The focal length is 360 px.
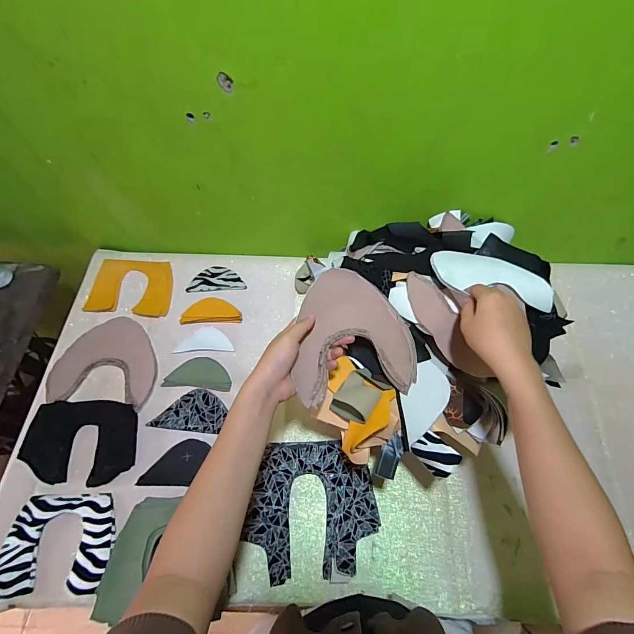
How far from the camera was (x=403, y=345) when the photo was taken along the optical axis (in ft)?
1.532

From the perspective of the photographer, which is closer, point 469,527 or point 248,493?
point 248,493

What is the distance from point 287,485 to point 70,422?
370 millimetres

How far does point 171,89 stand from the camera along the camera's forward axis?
1.647ft

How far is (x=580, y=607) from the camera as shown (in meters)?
0.266

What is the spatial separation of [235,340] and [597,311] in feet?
2.230

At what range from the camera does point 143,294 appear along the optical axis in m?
0.734

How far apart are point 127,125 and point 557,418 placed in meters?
0.665

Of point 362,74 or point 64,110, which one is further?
point 64,110

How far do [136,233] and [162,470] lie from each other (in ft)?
1.478

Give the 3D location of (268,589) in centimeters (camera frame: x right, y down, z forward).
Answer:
(-6.6, 37.8, 48.3)

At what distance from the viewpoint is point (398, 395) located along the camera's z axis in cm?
46.6

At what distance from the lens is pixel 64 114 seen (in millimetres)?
547

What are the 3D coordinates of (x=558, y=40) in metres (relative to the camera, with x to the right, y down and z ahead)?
(0.271, -0.308, 0.406)

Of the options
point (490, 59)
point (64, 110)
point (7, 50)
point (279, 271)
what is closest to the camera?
point (490, 59)

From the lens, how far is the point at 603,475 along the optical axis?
1.718 feet

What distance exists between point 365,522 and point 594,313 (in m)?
0.562

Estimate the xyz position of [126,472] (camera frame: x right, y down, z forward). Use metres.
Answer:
(-0.298, 0.246, 0.575)

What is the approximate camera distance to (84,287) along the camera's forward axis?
2.418 feet

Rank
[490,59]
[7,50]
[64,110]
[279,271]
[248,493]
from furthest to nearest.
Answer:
[279,271] → [64,110] → [7,50] → [490,59] → [248,493]

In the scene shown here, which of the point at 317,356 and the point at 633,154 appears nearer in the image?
the point at 317,356

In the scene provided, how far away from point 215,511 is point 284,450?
0.704 ft

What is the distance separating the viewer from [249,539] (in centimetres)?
51.4
